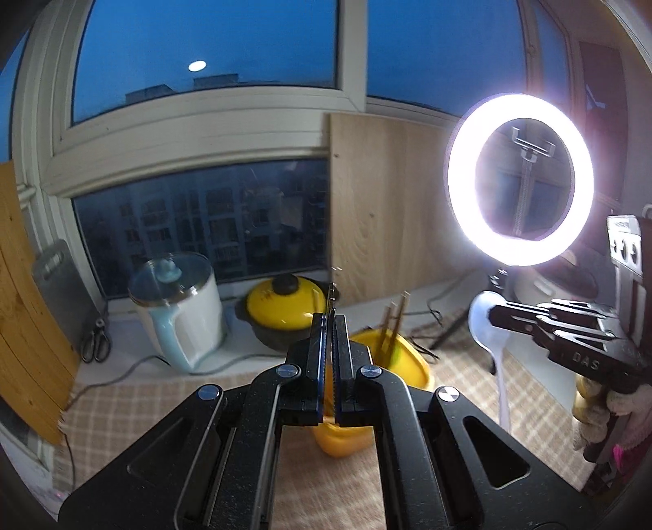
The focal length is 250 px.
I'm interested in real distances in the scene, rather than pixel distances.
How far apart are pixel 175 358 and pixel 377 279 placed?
45.3 cm

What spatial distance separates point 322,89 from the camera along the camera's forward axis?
1.332ft

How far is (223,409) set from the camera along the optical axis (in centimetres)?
6.1

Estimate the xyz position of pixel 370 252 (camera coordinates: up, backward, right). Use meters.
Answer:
(0.011, -0.544, 0.096)

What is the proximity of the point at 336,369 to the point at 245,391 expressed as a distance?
3.2 cm

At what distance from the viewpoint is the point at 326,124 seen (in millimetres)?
435

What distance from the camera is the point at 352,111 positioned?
440mm

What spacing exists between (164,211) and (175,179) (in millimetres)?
75

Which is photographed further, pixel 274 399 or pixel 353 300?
pixel 353 300

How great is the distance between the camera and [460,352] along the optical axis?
43.1 cm

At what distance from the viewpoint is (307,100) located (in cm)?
40.5

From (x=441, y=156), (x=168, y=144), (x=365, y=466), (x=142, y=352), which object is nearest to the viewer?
(x=365, y=466)

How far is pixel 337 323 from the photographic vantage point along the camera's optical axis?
0.364 ft

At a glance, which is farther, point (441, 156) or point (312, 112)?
point (441, 156)

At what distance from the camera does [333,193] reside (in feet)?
1.540

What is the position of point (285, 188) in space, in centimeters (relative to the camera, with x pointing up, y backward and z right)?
(15.2, -53.5, -9.0)

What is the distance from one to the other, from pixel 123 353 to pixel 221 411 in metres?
0.530
